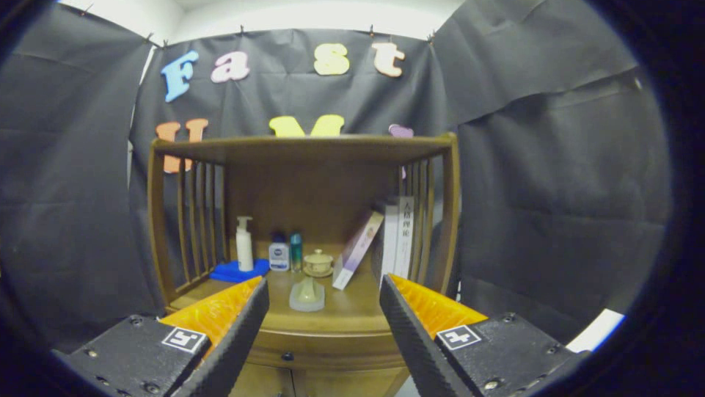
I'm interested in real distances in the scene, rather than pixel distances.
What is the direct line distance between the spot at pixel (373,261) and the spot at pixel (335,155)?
approx 37.3 centimetres
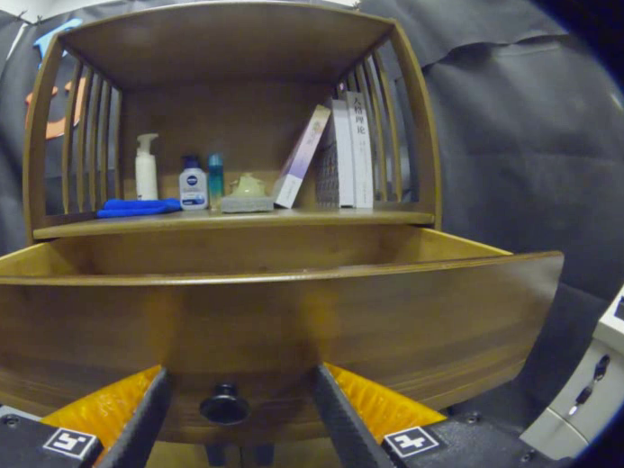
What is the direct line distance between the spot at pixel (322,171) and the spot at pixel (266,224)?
approx 34.9 centimetres
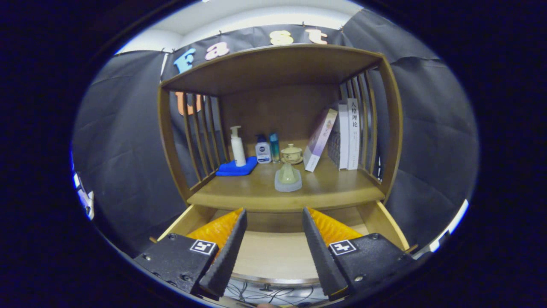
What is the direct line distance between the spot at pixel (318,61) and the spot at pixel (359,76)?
approx 14.1 centimetres
